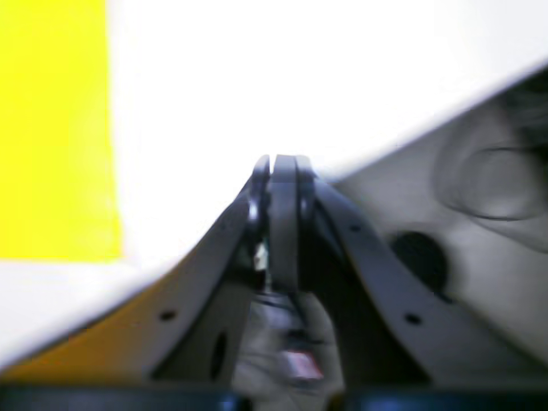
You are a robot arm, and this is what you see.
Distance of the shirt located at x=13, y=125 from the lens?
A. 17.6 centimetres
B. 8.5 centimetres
A

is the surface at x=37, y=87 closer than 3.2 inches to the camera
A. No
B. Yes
A

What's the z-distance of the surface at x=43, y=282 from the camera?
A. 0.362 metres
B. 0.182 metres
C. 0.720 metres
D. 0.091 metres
B

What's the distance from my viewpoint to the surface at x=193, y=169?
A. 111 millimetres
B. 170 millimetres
B

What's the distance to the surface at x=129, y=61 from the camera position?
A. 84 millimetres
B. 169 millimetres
B

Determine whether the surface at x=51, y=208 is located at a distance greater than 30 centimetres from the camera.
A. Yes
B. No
B

